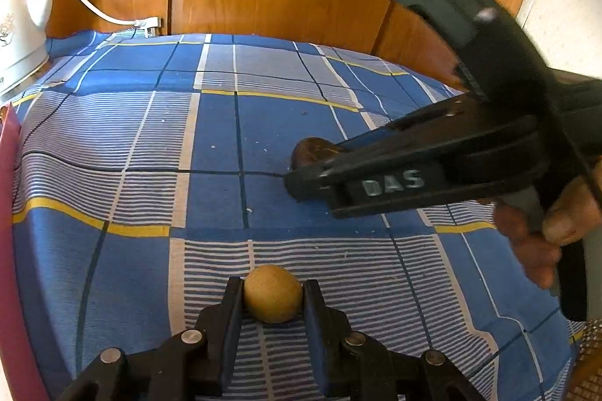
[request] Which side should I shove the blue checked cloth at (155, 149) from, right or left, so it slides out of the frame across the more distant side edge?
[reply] left
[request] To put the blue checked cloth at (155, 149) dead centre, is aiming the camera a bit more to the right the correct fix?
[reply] no
